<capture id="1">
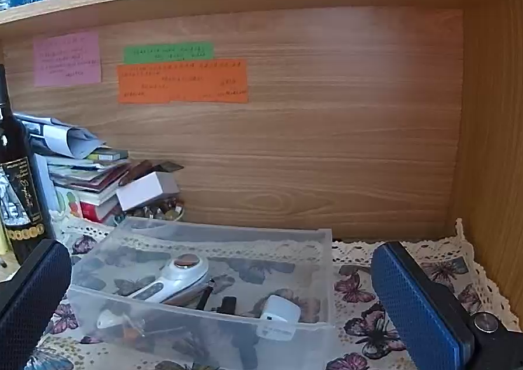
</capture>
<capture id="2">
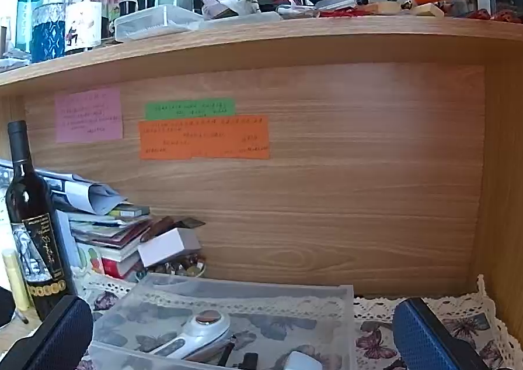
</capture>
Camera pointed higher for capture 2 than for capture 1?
Yes.
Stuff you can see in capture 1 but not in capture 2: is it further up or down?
Down.
